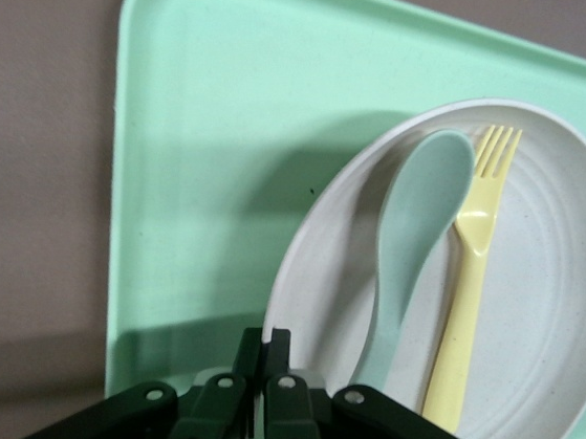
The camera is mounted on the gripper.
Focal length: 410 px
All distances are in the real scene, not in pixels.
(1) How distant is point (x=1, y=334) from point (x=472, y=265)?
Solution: Roughly 19.8 centimetres in a straight line.
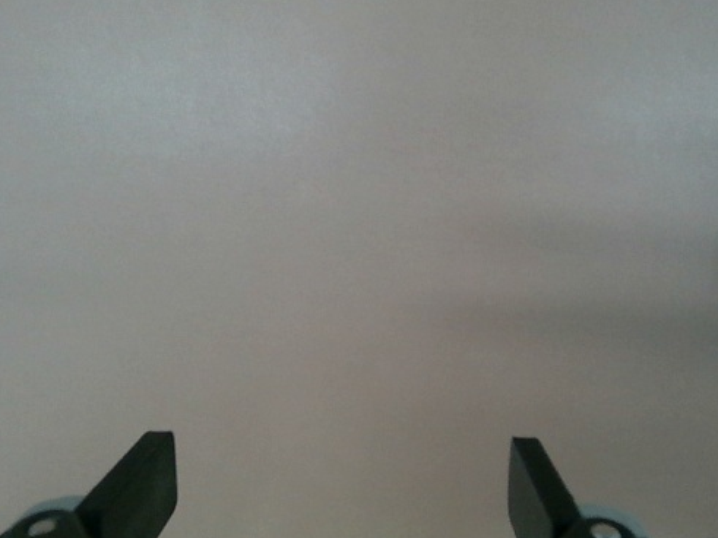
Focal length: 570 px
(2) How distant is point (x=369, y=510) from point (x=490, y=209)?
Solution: Roughly 37.2 centimetres in a straight line.
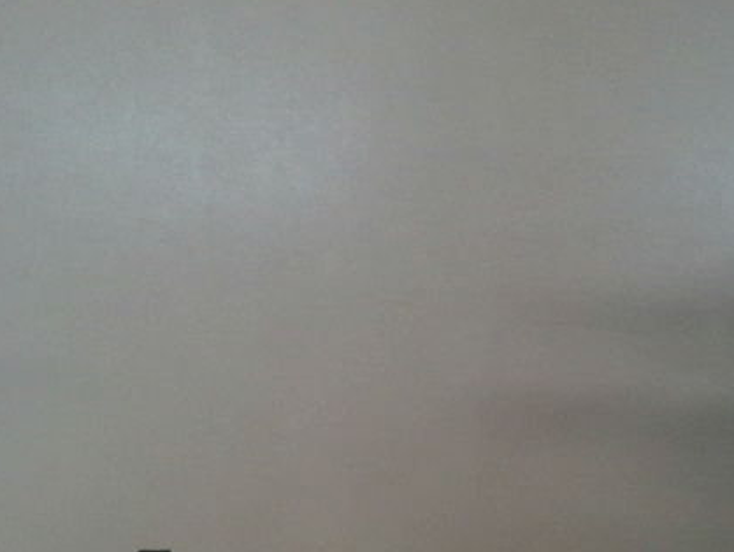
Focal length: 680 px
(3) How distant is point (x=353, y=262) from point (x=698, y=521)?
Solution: Roughly 40.0 centimetres in a straight line.
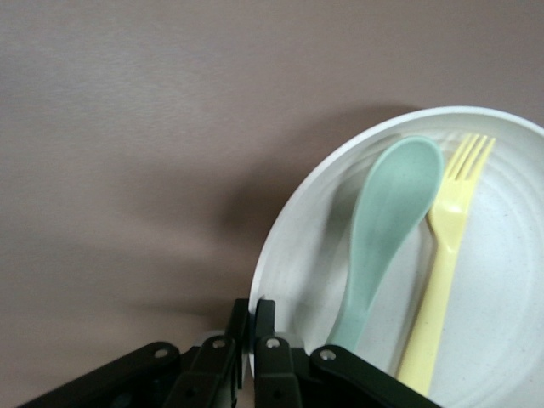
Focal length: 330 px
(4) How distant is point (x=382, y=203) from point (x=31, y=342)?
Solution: Roughly 19.0 centimetres in a straight line.
